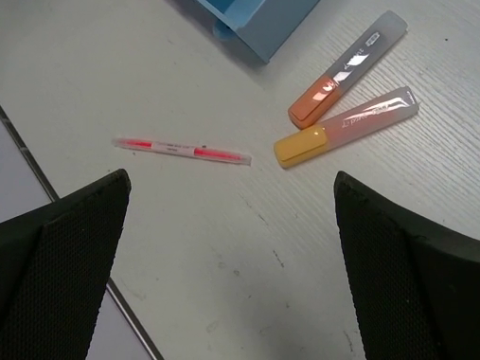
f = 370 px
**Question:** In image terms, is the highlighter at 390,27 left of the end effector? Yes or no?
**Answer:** no

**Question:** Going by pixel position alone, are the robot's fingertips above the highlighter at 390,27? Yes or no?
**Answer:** no

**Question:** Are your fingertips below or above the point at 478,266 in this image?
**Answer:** above

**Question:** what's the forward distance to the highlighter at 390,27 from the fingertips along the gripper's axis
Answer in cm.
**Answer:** 17.3

